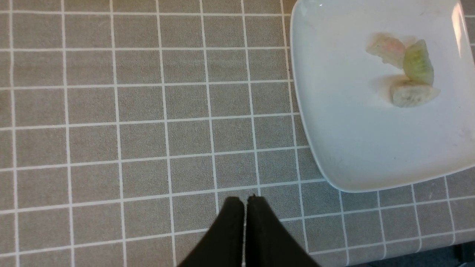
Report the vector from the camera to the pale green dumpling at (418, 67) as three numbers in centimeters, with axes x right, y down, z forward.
(21.3, -8.4, 40.1)

